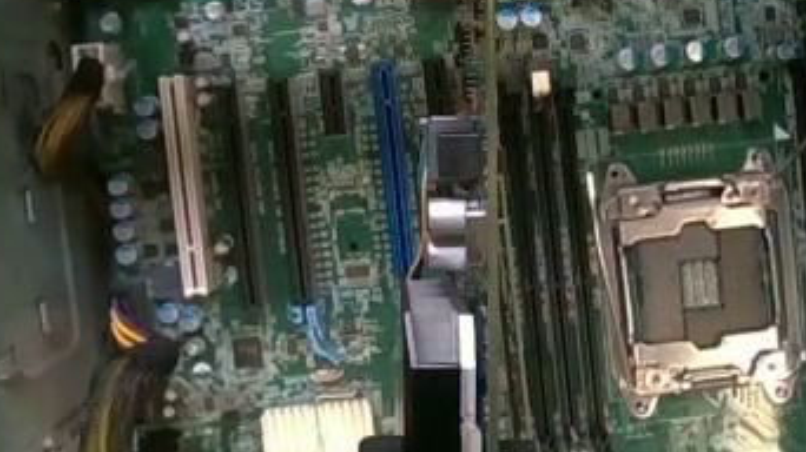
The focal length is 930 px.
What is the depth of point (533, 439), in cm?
36.8
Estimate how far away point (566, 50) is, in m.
0.365
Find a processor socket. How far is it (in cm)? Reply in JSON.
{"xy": [698, 253], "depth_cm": 36.5}
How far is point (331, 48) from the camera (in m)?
0.366
